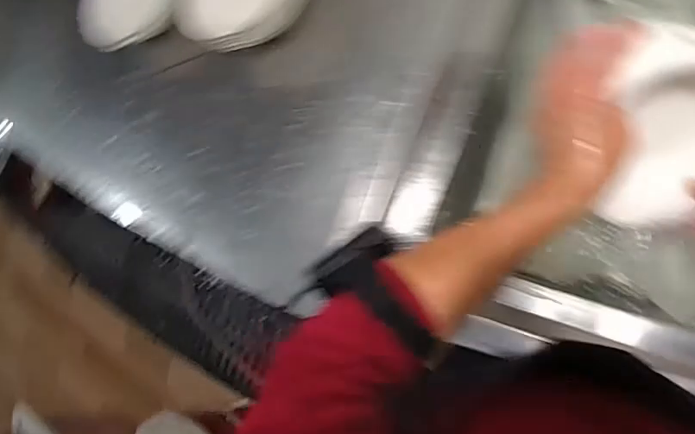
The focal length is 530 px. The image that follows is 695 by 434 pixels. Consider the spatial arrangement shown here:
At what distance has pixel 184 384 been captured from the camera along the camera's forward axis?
1.562 m

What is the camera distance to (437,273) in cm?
34.9

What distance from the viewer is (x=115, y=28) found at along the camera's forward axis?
674 millimetres

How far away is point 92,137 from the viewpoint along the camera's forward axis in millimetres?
801

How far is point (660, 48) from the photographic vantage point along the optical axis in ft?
1.088

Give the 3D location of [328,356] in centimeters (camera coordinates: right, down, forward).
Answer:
(-1.5, 8.7, 33.0)

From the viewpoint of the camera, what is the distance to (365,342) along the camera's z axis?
333mm

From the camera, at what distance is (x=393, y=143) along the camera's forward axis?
19.13 inches

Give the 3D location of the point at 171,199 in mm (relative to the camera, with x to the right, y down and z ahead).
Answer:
(-255, -20, 728)

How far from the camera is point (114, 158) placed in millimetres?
778

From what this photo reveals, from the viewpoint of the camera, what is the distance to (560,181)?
347 mm
